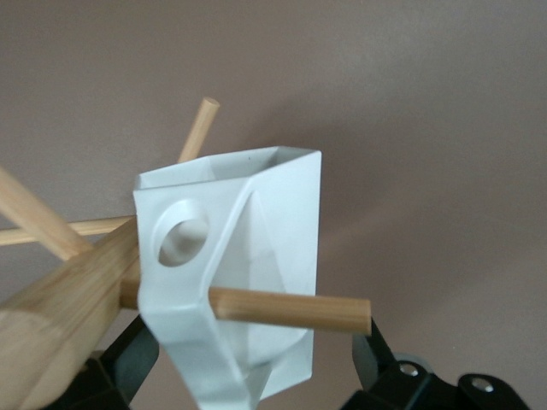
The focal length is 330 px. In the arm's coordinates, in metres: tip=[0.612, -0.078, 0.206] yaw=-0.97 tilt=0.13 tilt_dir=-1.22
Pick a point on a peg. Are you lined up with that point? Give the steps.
Peg: at (291, 310)
Going straight down, the gripper lands at: (255, 333)
Offset right in the image ≈ 0.007 m
Offset up in the image ≈ 0.041 m
Image right, in the arm's axes = (cos(yaw), sin(yaw)) = (cos(-0.97), sin(-0.97)) = (0.565, -0.825)
Image up, in the arm's axes = (-sin(yaw), cos(yaw)) = (0.825, 0.565)
Move = offset right × image right + offset up × image up = 0.007 × (0.565, -0.825) + 0.041 × (0.825, 0.565) = (0.038, 0.017) m
Target = tip + move = (0.612, -0.078) + (0.038, 0.017) = (0.650, -0.061) m
Distance to move = √(0.038² + 0.017²) = 0.042 m
Lined up (within 0.02 m)? 0.042 ≥ 0.02, so no
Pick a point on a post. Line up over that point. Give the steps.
Post: at (59, 315)
Going straight down, the gripper lands at: (255, 333)
Offset right in the image ≈ -0.049 m
Offset up in the image ≈ 0.049 m
Image right, in the arm's axes = (cos(yaw), sin(yaw)) = (cos(-0.97), sin(-0.97)) = (0.565, -0.825)
Image up, in the arm's axes = (-sin(yaw), cos(yaw)) = (0.825, 0.565)
Move = offset right × image right + offset up × image up = -0.049 × (0.565, -0.825) + 0.049 × (0.825, 0.565) = (0.013, 0.068) m
Target = tip + move = (0.612, -0.078) + (0.013, 0.068) = (0.625, -0.010) m
Distance to move = √(0.013² + 0.068²) = 0.069 m
Lined up before the move (within 0.02 m)? 0.069 ≥ 0.02, so no
